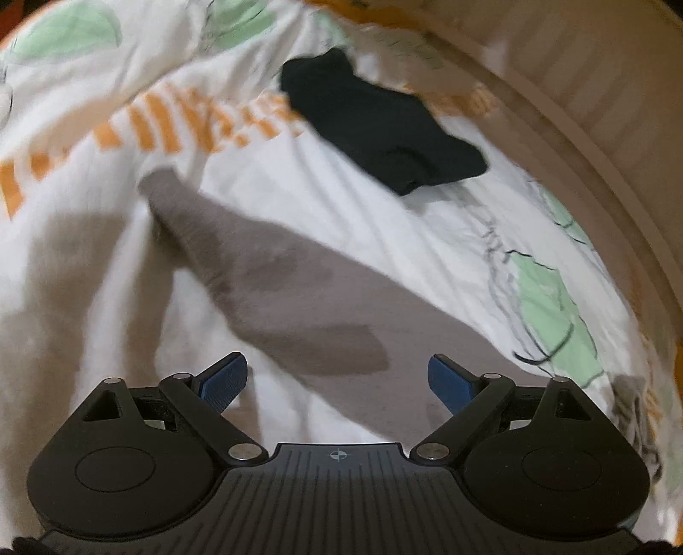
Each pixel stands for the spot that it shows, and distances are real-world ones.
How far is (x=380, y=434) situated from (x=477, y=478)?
135mm

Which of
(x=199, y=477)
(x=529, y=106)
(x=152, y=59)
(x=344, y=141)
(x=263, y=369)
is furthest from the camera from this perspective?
(x=529, y=106)

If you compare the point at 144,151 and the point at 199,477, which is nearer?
the point at 199,477

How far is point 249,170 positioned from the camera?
245 millimetres

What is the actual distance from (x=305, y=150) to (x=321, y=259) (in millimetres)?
138

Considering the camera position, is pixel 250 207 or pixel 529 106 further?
pixel 529 106

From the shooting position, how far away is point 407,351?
216 mm

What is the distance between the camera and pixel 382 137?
0.32m

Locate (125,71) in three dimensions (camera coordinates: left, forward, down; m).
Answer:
(0.188, 0.184, -0.189)

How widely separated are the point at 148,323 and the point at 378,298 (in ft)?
0.51

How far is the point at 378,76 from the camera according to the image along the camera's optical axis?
20.19 inches

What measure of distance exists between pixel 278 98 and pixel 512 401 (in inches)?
14.79

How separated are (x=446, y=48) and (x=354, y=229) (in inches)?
44.08

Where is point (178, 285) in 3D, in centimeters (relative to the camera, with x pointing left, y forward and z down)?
(9.0, 16.3, 0.0)

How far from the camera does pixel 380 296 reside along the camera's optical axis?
236 millimetres

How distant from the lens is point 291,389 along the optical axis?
0.17 metres

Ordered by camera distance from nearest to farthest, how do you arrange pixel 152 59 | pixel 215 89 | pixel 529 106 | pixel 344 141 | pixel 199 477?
pixel 199 477
pixel 152 59
pixel 215 89
pixel 344 141
pixel 529 106

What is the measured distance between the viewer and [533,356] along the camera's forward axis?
0.30m

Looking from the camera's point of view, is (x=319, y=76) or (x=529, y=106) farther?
(x=529, y=106)

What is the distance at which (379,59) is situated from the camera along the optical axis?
541 millimetres

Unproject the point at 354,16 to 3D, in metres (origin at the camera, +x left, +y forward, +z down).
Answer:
(-0.046, 0.637, -0.737)

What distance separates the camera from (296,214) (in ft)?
0.80
